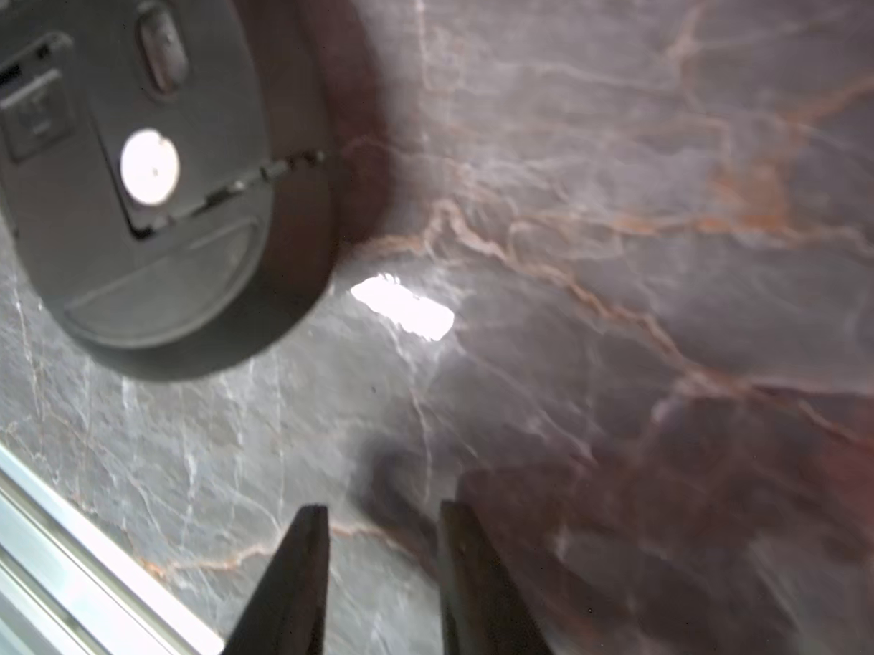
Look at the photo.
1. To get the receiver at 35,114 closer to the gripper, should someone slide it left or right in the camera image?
right
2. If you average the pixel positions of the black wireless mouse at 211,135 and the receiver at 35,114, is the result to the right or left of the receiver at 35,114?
right
